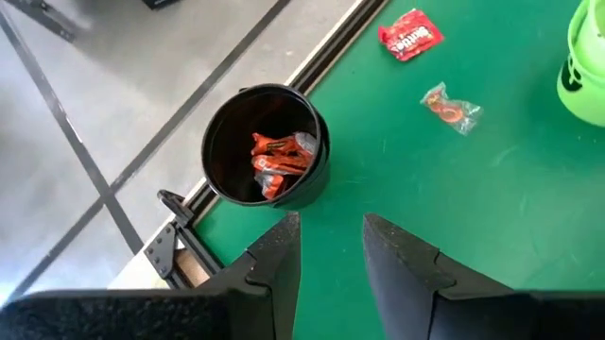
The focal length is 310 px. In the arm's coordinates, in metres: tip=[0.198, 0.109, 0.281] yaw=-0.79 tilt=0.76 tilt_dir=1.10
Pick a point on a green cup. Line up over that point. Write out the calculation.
Green cup: pixel (580, 85)
Where the gripper would land: (384, 270)
Error right in the image ≈ 0.219 m
Error up in the image ≈ 0.176 m
Image right, in the arm's axes = (cos(yaw), sin(yaw)) = (cos(-0.79), sin(-0.79)) = (0.704, -0.710)
Image up, in the arm's axes = (-sin(yaw), cos(yaw)) = (0.710, 0.704)
Move = error right × image right + error up × image up = 0.219 × (0.704, -0.710) + 0.176 × (0.710, 0.704) = (0.279, -0.032) m
New position = tip + move = (0.198, 0.109) + (0.279, -0.032) = (0.477, 0.077) m
Length of the move = √(0.279² + (-0.032)²) = 0.281 m
Lined up before moving (within 0.02 m)? 0.281 ≥ 0.02, so no
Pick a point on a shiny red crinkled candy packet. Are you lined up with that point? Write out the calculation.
Shiny red crinkled candy packet: pixel (412, 36)
Where the gripper would land: (384, 270)
Error right in the image ≈ 0.071 m
Error up in the image ≈ 0.321 m
Image right, in the arm's axes = (cos(yaw), sin(yaw)) = (cos(-0.79), sin(-0.79)) = (0.704, -0.710)
Image up, in the arm's axes = (-sin(yaw), cos(yaw)) = (0.710, 0.704)
Move = error right × image right + error up × image up = 0.071 × (0.704, -0.710) + 0.321 × (0.710, 0.704) = (0.278, 0.176) m
New position = tip + move = (0.198, 0.109) + (0.278, 0.176) = (0.476, 0.285) m
Length of the move = √(0.278² + 0.176²) = 0.329 m
Lined up (within 0.02 m)? 0.329 ≥ 0.02, so no
